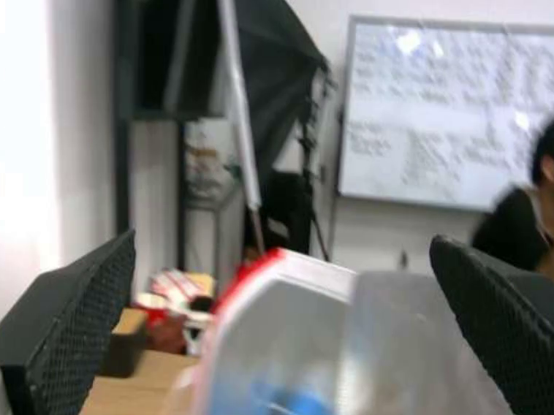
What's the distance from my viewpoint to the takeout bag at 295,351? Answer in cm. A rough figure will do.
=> 46 cm
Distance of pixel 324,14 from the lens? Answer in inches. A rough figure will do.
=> 98 in
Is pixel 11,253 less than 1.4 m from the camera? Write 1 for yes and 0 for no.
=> 1
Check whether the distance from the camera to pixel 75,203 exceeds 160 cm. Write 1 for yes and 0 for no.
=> 0
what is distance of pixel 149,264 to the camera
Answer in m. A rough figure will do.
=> 1.25 m
